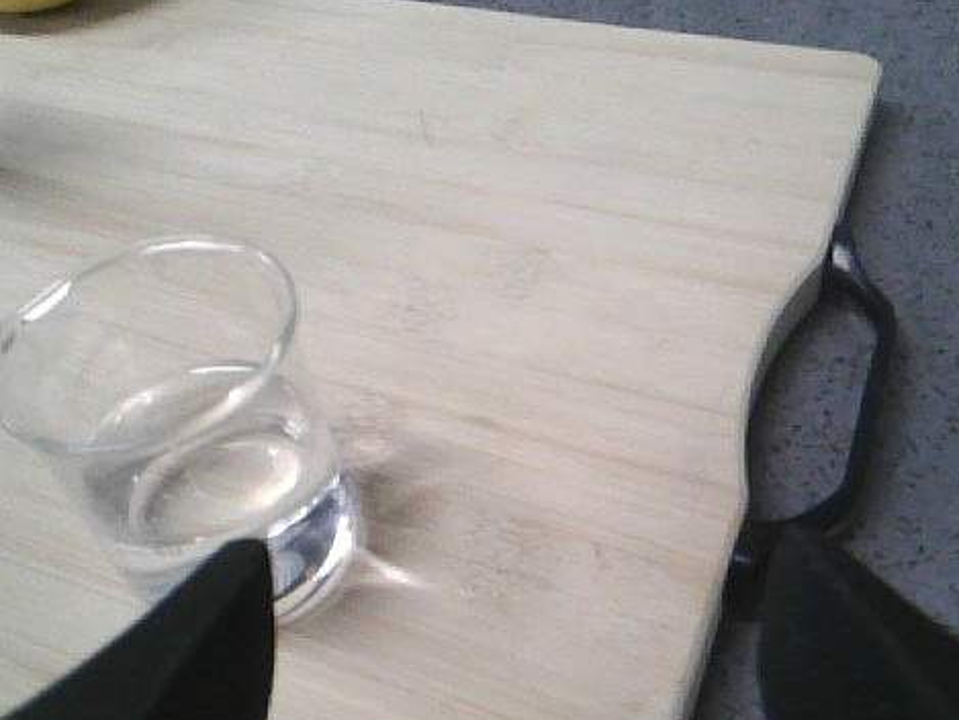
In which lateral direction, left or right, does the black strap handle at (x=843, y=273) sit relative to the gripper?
right
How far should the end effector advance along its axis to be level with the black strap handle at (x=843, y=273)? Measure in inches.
5.6 inches
